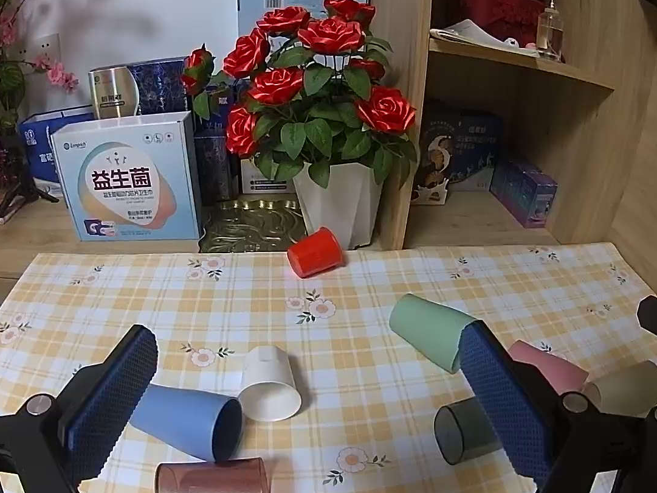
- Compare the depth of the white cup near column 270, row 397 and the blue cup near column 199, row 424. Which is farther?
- The white cup
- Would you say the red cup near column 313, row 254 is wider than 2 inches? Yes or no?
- Yes
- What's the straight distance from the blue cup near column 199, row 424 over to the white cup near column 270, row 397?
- 3.6 inches
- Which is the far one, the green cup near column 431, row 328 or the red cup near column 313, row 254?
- The red cup
